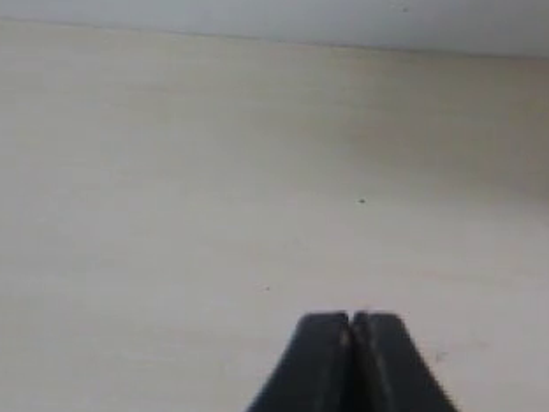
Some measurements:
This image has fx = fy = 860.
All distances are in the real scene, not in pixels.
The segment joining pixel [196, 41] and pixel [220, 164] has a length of 0.19 meters.
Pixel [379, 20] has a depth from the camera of 0.66 meters.
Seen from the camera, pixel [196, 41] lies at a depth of 0.68 meters.
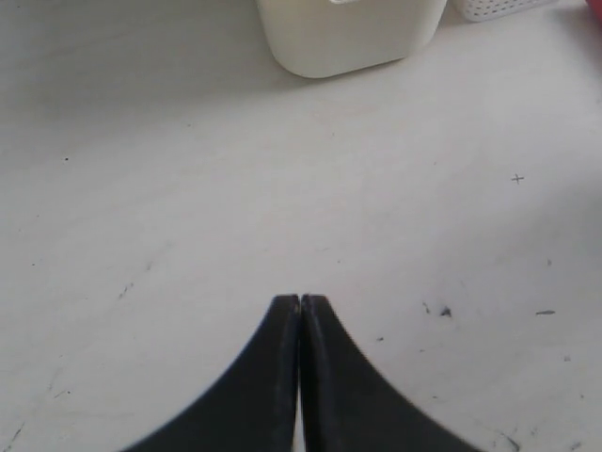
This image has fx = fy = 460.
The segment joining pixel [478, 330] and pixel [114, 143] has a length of 0.33 meters.
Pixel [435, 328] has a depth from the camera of 0.33 meters.
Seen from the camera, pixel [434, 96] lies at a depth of 0.41 meters.
